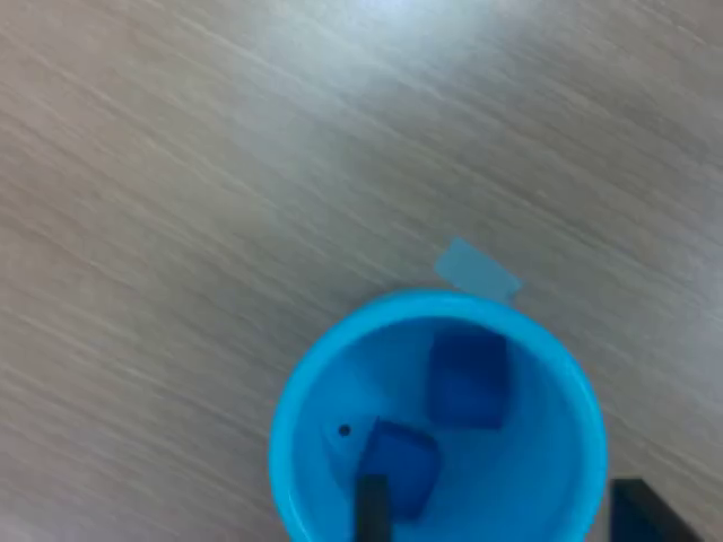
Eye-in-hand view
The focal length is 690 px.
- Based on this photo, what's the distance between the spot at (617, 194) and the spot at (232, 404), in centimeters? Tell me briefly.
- The straight-line distance between the spot at (617, 194) and the spot at (232, 404) is 17.4 centimeters.
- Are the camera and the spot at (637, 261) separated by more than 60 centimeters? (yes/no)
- no
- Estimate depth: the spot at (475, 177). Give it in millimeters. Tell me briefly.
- The spot at (475, 177) lies at roughly 269 millimeters from the camera.
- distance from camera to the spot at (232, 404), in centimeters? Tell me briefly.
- The spot at (232, 404) is at a depth of 28.1 centimeters.
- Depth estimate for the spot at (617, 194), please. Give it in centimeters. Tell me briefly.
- The camera is separated from the spot at (617, 194) by 26.9 centimeters.
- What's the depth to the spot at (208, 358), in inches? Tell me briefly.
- The spot at (208, 358) appears at a camera distance of 11.0 inches.
